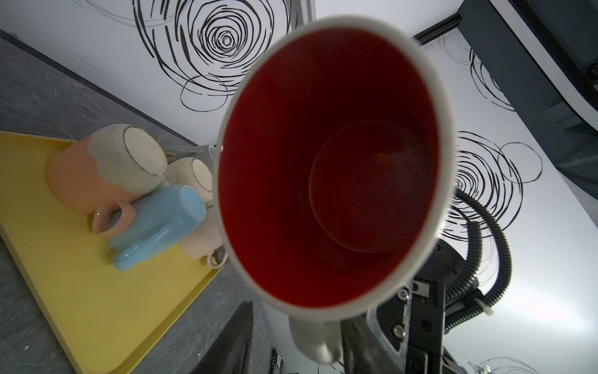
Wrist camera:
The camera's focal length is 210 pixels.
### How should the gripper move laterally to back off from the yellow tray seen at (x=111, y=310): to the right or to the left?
Right

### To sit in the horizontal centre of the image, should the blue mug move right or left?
Right

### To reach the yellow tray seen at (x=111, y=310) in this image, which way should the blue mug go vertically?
Down

